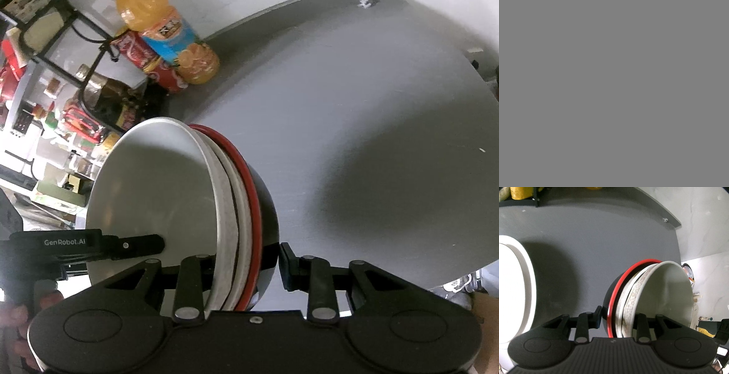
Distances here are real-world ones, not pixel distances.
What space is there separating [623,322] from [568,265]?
0.155 m

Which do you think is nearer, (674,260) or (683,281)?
(683,281)

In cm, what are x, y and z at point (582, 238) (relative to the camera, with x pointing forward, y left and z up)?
(21.3, 6.6, 9.4)

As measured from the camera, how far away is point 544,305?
6.47 inches

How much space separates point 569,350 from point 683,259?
1.080 m

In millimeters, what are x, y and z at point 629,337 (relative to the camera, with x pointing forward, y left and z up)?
(62, -11, -35)

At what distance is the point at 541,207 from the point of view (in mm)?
167

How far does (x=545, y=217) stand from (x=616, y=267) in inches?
8.10

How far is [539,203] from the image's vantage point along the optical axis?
0.535 feet

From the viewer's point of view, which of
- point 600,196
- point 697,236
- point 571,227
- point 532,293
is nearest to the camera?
point 532,293

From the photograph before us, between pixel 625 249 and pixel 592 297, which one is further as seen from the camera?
pixel 625 249

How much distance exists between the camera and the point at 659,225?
36.9 cm

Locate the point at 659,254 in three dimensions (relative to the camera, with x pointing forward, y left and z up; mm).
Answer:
(334, -156, 93)

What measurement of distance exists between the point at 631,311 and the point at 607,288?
0.143 m

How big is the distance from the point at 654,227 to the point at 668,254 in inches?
4.58

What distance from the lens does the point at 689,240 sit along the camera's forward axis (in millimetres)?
534

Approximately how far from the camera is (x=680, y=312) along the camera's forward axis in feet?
0.550

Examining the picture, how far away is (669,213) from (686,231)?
0.202 m

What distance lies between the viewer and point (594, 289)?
216 millimetres

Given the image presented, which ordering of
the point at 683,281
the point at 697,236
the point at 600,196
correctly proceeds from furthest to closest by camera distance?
the point at 697,236 → the point at 600,196 → the point at 683,281

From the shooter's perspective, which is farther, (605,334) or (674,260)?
(674,260)

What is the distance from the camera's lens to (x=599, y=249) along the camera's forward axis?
23.0 centimetres

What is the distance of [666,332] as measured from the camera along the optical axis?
0.063 m
